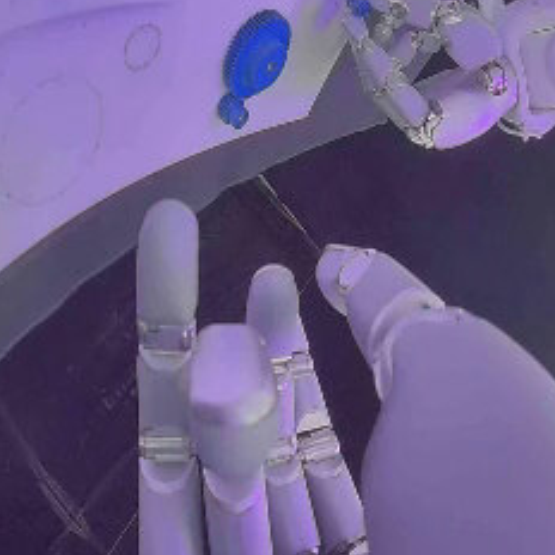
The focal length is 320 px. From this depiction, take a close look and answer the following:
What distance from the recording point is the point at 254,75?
0.24m

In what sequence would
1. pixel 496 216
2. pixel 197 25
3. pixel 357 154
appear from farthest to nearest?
pixel 357 154 → pixel 496 216 → pixel 197 25

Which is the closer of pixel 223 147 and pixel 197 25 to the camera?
pixel 197 25

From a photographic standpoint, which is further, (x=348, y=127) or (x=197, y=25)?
(x=348, y=127)

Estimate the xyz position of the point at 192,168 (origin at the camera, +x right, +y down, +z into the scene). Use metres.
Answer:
(-0.082, -0.083, 0.312)

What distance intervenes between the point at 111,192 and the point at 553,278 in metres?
1.11

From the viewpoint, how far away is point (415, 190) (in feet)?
3.13

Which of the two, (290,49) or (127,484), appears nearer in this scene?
(290,49)

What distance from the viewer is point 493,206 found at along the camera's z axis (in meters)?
0.86

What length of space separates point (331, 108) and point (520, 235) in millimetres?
752

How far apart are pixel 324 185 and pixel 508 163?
0.60 metres

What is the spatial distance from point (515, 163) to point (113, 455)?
126.6 cm

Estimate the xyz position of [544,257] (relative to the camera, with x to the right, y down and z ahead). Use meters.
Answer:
(0.811, -0.091, 0.786)

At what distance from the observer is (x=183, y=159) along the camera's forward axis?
280 millimetres

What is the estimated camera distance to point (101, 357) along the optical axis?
2.399 ft

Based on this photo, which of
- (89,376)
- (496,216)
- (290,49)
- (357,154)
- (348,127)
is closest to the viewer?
(290,49)

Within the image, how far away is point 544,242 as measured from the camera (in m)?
0.79

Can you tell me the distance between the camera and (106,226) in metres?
0.26

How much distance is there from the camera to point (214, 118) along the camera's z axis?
10.91 inches

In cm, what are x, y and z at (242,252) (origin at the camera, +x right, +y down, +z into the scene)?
(-9.8, -5.7, 93.9)

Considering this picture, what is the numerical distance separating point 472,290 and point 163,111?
3.145 ft

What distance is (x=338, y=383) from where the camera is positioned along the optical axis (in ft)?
2.88

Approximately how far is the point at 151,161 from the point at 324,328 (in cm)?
74.1
